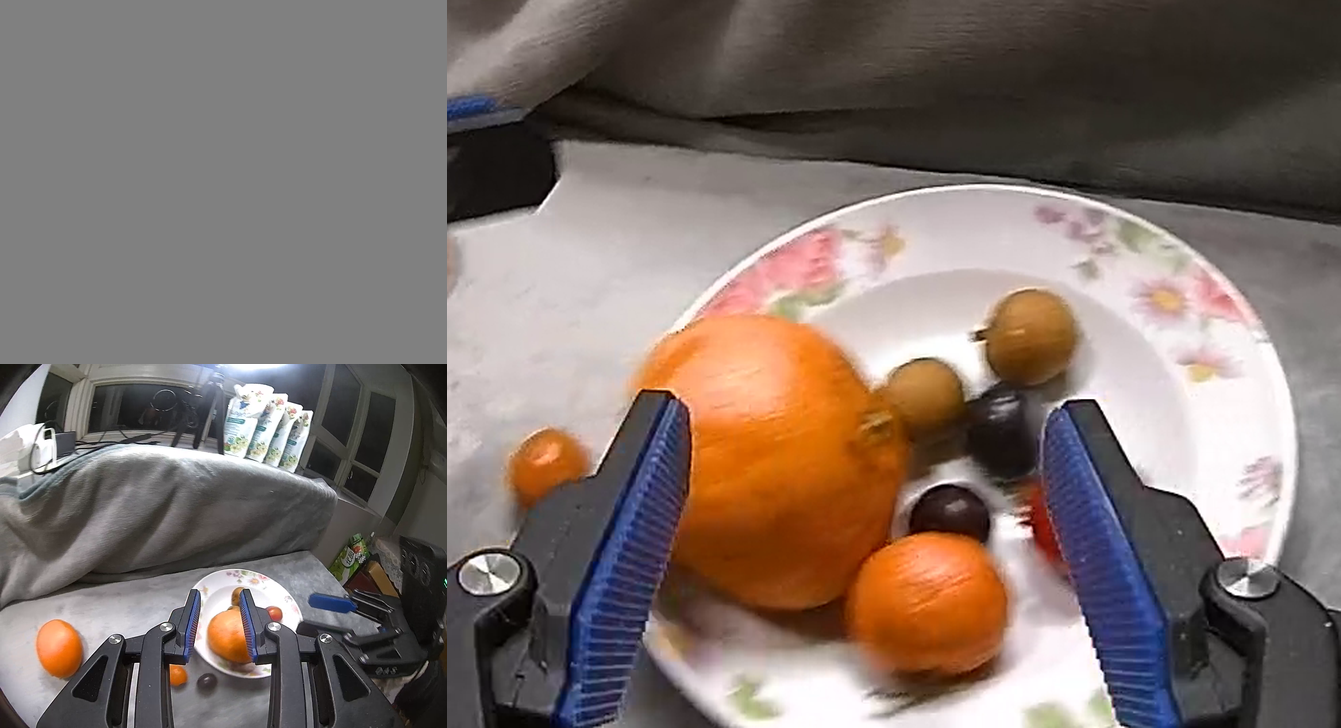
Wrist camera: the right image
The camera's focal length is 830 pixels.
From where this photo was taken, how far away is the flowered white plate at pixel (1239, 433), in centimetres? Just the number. 19.9
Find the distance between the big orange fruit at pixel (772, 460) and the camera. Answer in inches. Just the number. 6.8
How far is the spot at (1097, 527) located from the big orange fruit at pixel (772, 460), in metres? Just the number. 0.090
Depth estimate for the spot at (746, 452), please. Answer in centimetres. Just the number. 17.3
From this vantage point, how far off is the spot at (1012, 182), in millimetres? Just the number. 313
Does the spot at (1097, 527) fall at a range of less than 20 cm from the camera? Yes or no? Yes.
